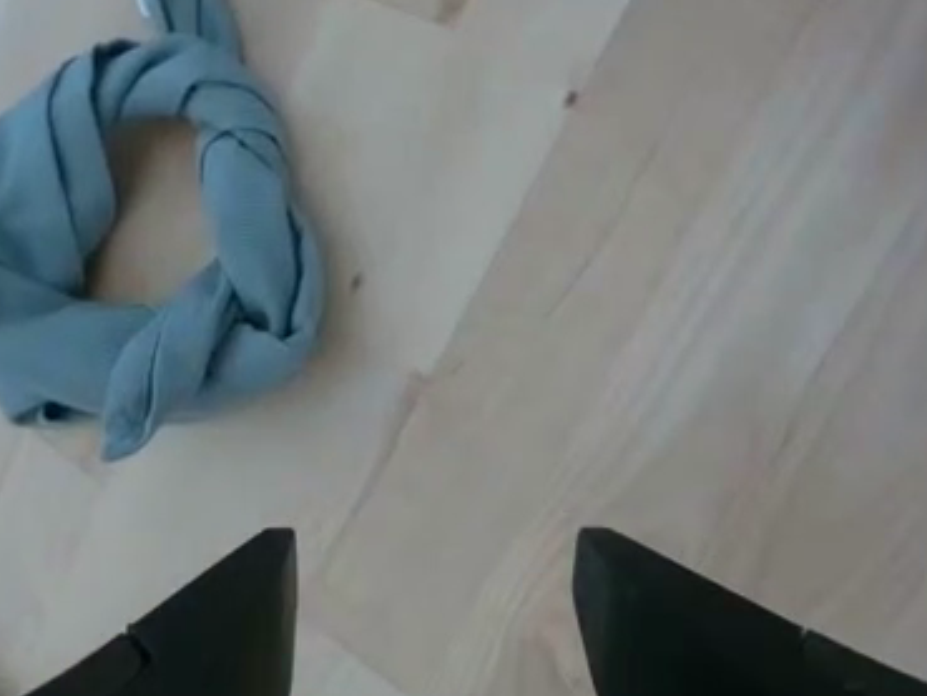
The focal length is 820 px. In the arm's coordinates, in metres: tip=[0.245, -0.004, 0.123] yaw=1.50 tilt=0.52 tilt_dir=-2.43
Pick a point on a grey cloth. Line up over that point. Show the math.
Grey cloth: pixel (6, 209)
Spot straight below the gripper: (580, 499)
Gap right in the picture ≈ -0.199 m
Gap up in the picture ≈ 0.100 m
Picture right, in the arm's axes = (cos(yaw), sin(yaw)) = (cos(1.50), sin(1.50)) = (0.071, 0.997)
Picture up, in the arm's axes = (-sin(yaw), cos(yaw)) = (-0.997, 0.071)
Move = gap right × picture right + gap up × picture up = -0.199 × (0.071, 0.997) + 0.100 × (-0.997, 0.071) = (-0.114, -0.191) m
Target = tip + move = (0.245, -0.004) + (-0.114, -0.191) = (0.131, -0.195) m
Length of the move = √((-0.114)² + (-0.191)²) = 0.222 m
Already lined up (within 0.02 m)? 0.222 ≥ 0.02, so no
